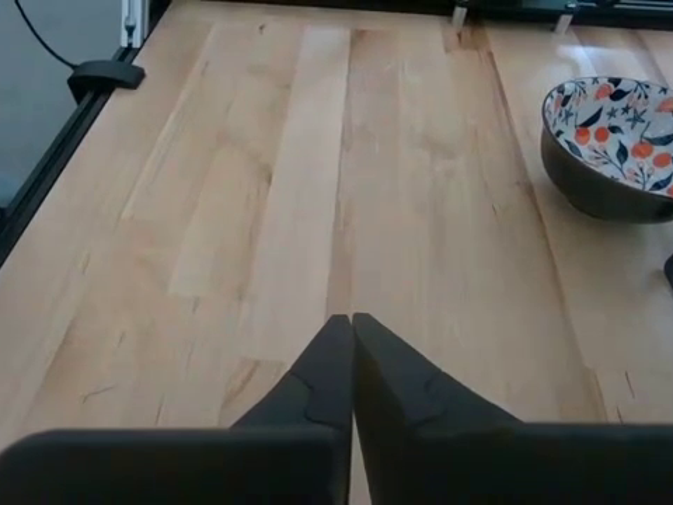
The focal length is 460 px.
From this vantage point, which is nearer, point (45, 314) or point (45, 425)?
point (45, 425)

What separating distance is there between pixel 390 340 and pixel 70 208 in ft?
0.91

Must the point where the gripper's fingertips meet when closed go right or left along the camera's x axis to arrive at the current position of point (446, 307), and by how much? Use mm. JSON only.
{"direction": "right", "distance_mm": 58}

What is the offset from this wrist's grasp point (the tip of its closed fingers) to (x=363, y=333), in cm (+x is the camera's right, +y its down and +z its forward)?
(0.2, -0.3, -1.7)

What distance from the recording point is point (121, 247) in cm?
27.2

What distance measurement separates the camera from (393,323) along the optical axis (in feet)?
0.83

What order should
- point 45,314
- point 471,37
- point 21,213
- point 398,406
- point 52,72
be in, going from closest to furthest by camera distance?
1. point 398,406
2. point 45,314
3. point 21,213
4. point 471,37
5. point 52,72

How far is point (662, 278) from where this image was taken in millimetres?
286

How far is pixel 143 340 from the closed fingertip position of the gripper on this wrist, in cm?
16.7

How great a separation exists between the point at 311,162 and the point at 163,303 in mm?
149

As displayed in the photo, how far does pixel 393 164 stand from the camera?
336 mm

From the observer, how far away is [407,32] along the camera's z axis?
46.5 cm

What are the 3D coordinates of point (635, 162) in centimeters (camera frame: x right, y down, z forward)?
(20.9, -6.3, 33.1)

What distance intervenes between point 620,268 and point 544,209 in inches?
2.29

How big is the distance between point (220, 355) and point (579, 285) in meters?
0.21

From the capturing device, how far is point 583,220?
12.33 inches

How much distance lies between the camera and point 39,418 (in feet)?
0.68

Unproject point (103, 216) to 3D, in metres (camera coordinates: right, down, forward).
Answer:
(-0.152, -0.023, 0.287)

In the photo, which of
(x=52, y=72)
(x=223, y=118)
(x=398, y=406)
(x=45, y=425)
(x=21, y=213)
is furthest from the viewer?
(x=52, y=72)

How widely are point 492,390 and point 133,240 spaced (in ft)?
0.73

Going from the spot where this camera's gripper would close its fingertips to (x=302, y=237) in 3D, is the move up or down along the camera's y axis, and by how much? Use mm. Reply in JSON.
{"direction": "up", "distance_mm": 29}

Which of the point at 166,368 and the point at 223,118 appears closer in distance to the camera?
the point at 166,368

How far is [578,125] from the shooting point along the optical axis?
334 millimetres

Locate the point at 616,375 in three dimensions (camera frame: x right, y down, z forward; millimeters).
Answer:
(145, 64, 244)

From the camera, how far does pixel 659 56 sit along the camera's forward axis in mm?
461

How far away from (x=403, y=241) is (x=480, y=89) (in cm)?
19.8

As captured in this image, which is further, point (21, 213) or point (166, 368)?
point (21, 213)
